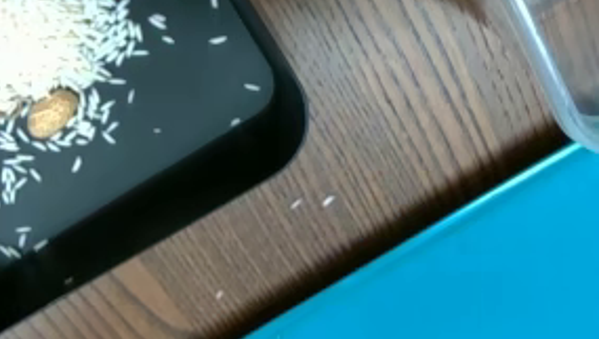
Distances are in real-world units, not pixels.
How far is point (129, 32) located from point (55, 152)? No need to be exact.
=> About 6 centimetres.
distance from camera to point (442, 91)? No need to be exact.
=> About 28 centimetres.
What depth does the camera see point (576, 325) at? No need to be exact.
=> About 33 centimetres.
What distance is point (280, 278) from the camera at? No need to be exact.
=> About 31 centimetres.
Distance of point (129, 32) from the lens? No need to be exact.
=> About 26 centimetres.
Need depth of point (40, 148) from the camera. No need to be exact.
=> About 27 centimetres.
